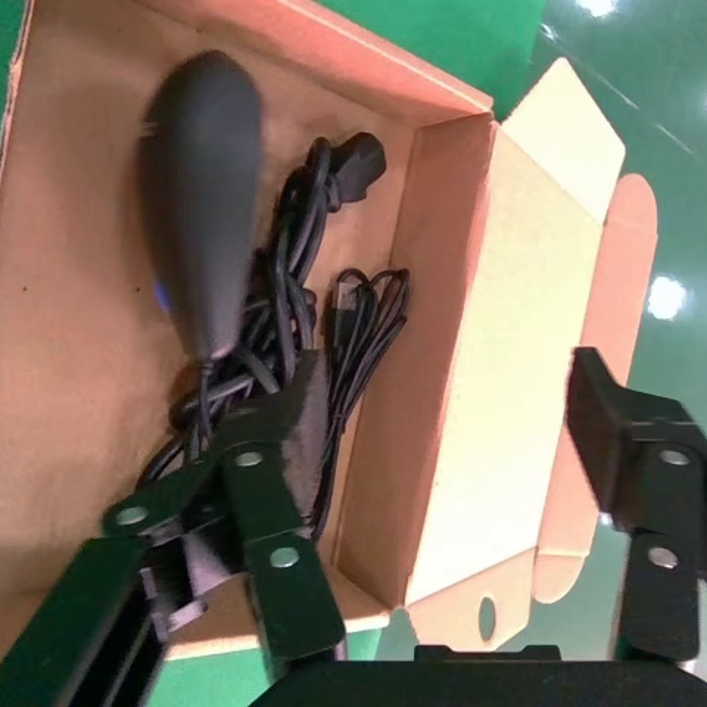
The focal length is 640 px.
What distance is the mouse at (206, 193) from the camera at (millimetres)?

226 millimetres.

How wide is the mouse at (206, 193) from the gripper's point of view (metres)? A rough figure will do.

0.04 metres.

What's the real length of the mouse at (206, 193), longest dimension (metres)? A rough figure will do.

0.11 metres.

